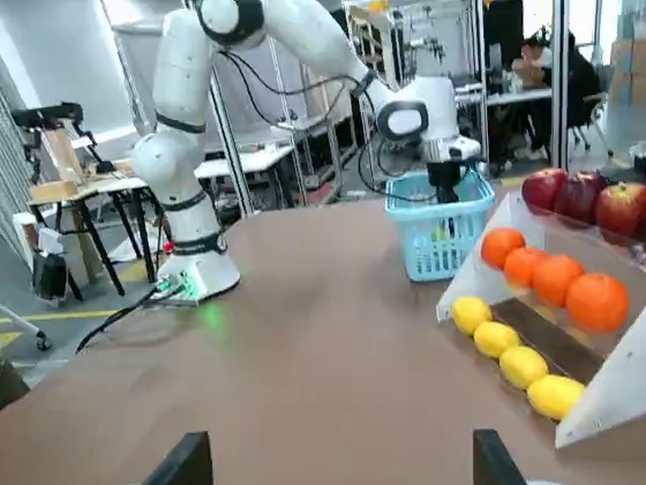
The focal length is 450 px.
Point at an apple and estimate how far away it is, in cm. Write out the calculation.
Position in the image: (542, 186)
Edge pixels: (530, 210), (550, 168)
Size in the image = √((550 - 530)² + (210 - 168)²) = 47 px
Actual size ≈ 7.3 cm
Distance = focal length · actual size / size in the image = 450 · 7.3 / 47 = 69.9 cm
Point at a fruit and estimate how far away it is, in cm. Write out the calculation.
Position in the image: (595, 303)
Edge pixels: (597, 273), (597, 331)
Size in the image = 331 - 273 = 58 px
Actual size ≈ 7.7 cm
Distance = focal length · actual size / size in the image = 450 · 7.7 / 58 = 59.7 cm
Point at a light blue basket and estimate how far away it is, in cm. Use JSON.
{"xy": [440, 233], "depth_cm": 93.0}
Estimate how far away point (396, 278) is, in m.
1.028
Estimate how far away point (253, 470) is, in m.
0.583
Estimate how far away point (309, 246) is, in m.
1.294
